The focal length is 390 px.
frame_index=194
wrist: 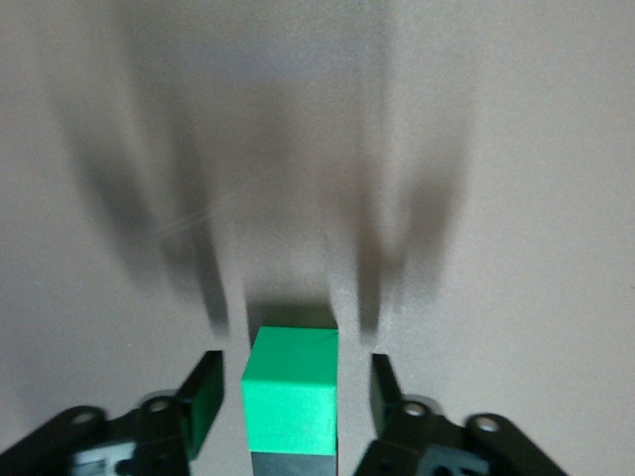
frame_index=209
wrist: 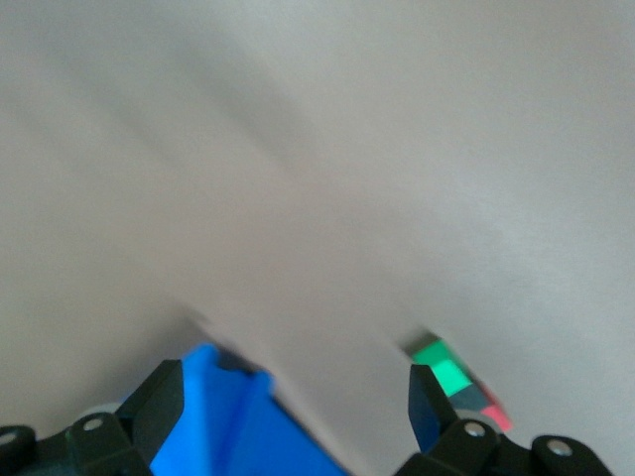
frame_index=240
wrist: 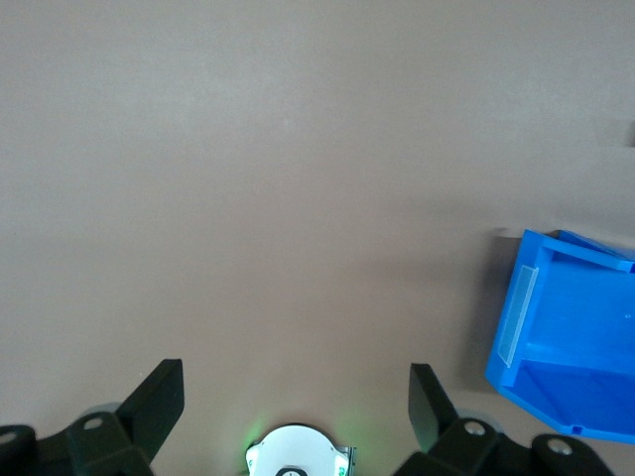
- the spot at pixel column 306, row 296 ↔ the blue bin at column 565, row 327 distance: 413 mm
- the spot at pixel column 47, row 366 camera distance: 688 mm
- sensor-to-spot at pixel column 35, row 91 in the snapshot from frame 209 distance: 334 mm
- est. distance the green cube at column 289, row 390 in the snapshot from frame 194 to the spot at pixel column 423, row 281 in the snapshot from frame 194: 66 mm
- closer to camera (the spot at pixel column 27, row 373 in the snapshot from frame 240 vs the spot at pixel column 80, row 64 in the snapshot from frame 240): The spot at pixel column 80, row 64 in the snapshot from frame 240
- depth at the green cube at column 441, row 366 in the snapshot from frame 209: 356 mm
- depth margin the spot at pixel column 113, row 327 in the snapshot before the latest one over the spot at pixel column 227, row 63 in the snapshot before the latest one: 96 mm
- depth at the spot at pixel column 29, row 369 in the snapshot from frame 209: 437 mm
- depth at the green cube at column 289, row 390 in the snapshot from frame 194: 133 mm
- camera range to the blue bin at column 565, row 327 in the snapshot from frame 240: 601 mm
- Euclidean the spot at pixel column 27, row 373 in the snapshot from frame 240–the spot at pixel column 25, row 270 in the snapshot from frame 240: 202 mm
